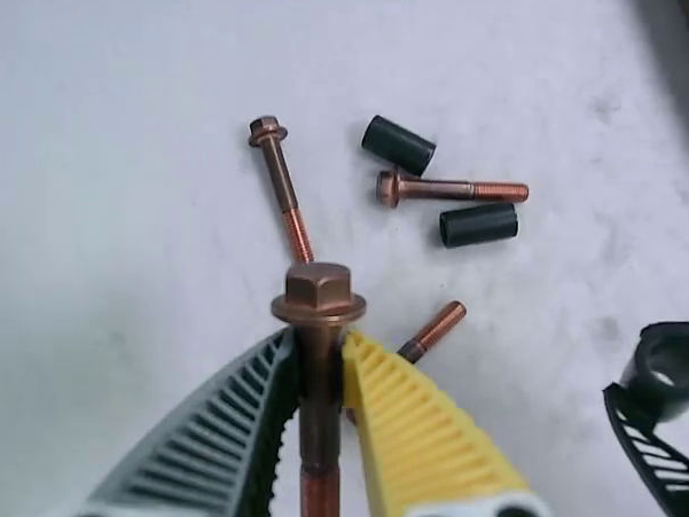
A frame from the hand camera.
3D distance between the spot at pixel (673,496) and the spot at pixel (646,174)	6.7 inches
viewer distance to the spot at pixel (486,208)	9.3 inches
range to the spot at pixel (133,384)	9.2 inches
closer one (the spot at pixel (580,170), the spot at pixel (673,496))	the spot at pixel (673,496)
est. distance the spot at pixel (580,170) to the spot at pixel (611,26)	3.0 inches
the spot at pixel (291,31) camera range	10.2 inches
